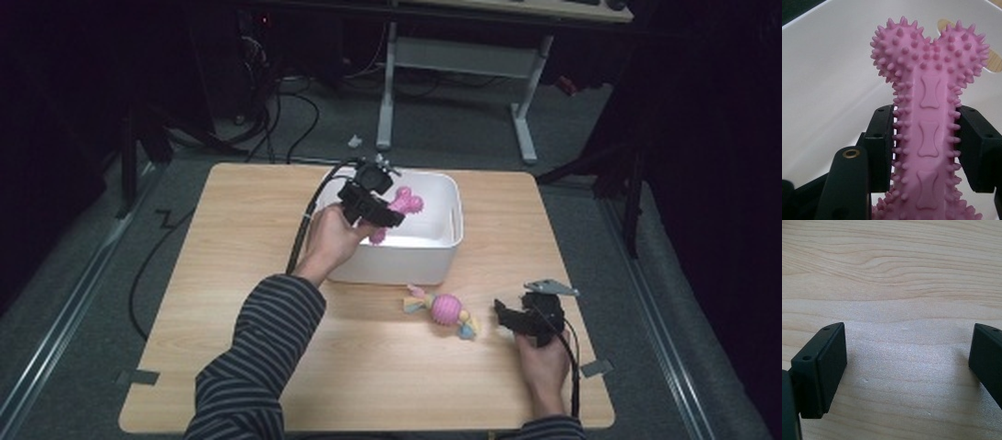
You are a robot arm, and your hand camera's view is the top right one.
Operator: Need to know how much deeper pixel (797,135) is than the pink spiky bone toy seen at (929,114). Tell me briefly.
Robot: Pixel (797,135) sits 0.16 m further back.
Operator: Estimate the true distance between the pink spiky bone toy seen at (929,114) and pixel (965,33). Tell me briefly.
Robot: Close to 0.04 m.
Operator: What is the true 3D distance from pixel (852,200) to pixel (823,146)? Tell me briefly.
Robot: roughly 0.22 m
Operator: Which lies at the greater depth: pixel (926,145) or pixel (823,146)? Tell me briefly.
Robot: My answer is pixel (823,146).
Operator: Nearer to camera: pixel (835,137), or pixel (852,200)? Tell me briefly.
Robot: Pretty sure it's pixel (852,200).
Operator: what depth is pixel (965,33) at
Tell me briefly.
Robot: The camera is 0.09 m from pixel (965,33).
